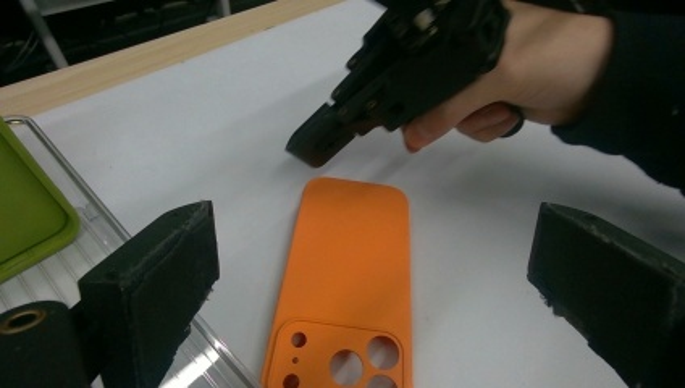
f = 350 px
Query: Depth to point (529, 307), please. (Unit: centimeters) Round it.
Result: 21
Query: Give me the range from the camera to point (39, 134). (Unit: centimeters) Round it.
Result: 27
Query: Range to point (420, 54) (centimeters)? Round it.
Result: 16
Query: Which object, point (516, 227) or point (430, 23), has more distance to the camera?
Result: point (516, 227)
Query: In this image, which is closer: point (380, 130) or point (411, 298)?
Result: point (411, 298)
